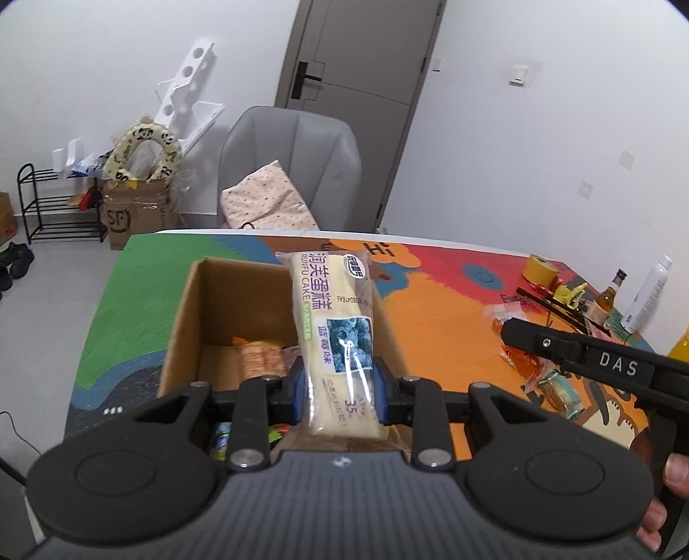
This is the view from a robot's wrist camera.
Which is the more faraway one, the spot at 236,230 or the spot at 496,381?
The spot at 236,230.
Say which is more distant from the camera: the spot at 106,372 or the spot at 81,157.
The spot at 81,157.
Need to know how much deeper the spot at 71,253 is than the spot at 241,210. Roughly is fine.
Roughly 47 cm.
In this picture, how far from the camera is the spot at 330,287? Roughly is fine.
Roughly 16 cm.
